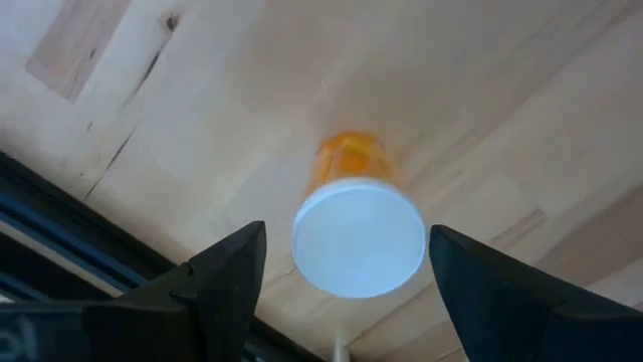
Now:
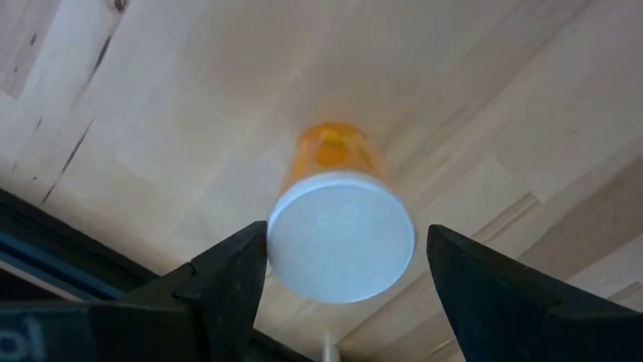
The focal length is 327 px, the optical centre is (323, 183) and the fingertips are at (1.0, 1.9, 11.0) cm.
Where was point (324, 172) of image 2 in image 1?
[344, 177]
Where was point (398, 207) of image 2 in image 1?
[412, 212]
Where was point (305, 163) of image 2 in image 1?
[328, 169]
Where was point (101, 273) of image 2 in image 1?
[133, 263]
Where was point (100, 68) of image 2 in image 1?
[148, 80]
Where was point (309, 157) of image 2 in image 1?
[332, 163]
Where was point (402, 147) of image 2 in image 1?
[418, 159]
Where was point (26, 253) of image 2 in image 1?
[70, 243]
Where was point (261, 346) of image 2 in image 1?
[276, 343]
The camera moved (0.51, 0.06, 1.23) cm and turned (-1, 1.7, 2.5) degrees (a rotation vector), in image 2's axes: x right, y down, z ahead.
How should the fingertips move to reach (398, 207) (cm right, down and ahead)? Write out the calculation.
In image 1: (412, 212)
Lens distortion: small
Corrected for the turn = (412, 212) rotated by (1, -1.7, -2.5) degrees = (403, 202)
Disparity in x = 403 − 398 = 5 px, too small to triangulate
Depth by eye ≈ 9.2 cm
Right of the camera = (x − centre x) × depth / focal length = (398 − 323) × 9.2 / 327 = 2.1 cm
Down from the camera = (y − centre y) × depth / focal length = (207 − 183) × 9.2 / 327 = 0.7 cm
Offset = (right, down, depth) − fingertips = (2.1, 0.7, 9.2) − (1.0, 1.9, 11.0) = (1.1, -1.2, -1.8) cm
If I closed now, would that point be between the fingertips? maybe
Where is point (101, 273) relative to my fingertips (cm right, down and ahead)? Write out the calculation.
In image 1: (133, 263)
Lens distortion: small
Corrected for the turn = (133, 263) rotated by (1, -1.7, -2.5) degrees = (124, 267)
Disparity in x = 124 − 101 = 23 px
Pixels from centre = 124 − 323 = -199 px
Depth = (focal length × move right − pixels from centre × move ahead) / disparity = (327 × 0.51 − (-199) × 1.23) / 23 = (166.77 − (-244.77)) / 23 = 411.54 / 23 = 17.9 cm
Right of the camera ≈ -12.3 cm
Down from the camera ≈ 5.0 cm
Offset = (right, down, depth) − fingertips = (-12.3, 5.0, 17.9) − (1.0, 1.9, 11.0) = (-13.3, 3.1, 6.9) cm
If I closed now, would that point be between the fingertips? no
